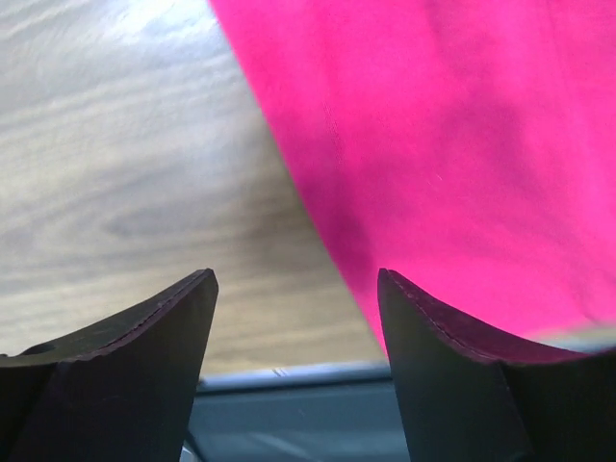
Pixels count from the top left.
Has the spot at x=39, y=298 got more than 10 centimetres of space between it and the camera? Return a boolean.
True
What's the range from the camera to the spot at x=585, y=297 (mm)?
164 millimetres.
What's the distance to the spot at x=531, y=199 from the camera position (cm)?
14.1 centimetres.
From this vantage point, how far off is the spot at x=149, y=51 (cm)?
13.0 centimetres.
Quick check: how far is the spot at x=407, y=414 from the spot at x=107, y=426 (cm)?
8.1 centimetres.
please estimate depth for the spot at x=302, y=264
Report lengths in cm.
17.4 centimetres.
